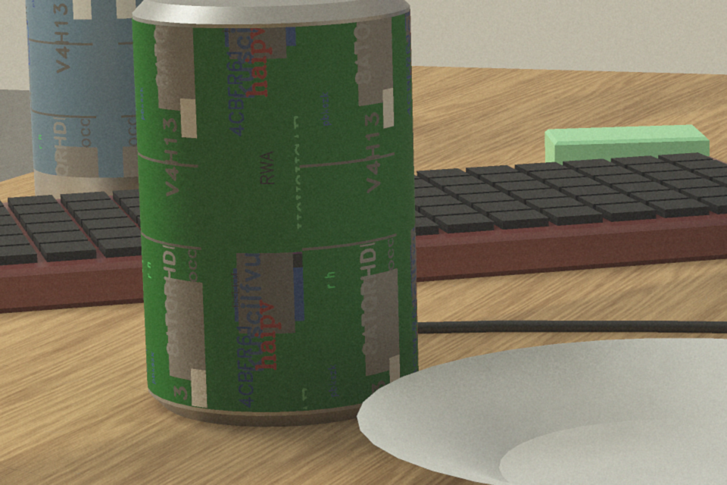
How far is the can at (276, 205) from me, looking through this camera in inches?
approximately 27.1 in
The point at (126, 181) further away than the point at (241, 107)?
yes
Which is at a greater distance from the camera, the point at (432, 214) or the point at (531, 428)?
the point at (432, 214)
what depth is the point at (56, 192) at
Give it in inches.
approximately 40.3 in
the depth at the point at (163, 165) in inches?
approximately 27.5 in
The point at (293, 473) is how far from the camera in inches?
approximately 25.9 in
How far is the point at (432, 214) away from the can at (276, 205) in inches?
approximately 8.9 in
